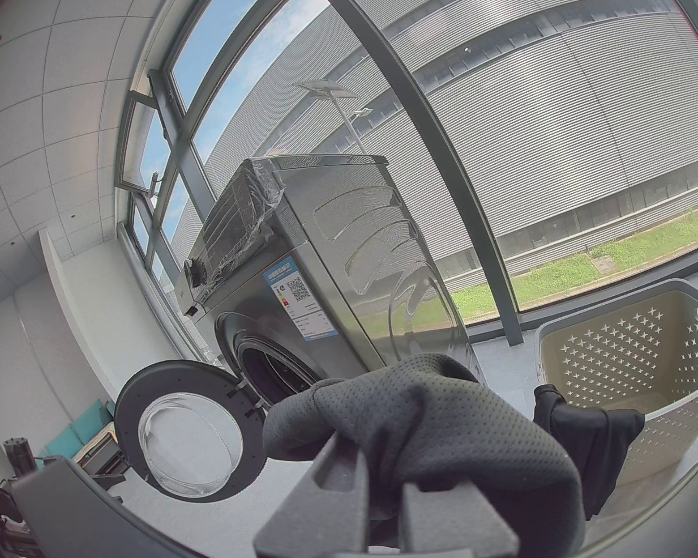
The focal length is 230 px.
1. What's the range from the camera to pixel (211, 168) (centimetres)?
Maybe 150.2 centimetres.
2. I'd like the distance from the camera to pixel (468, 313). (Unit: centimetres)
Close to 98.9 centimetres.
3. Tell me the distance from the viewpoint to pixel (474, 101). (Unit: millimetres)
I'd estimate 619 millimetres.
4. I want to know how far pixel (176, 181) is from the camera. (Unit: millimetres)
Somewhere near 1812 millimetres.
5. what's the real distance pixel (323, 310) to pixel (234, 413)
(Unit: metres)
It comes to 0.531 metres.
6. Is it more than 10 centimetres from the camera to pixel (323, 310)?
Yes.
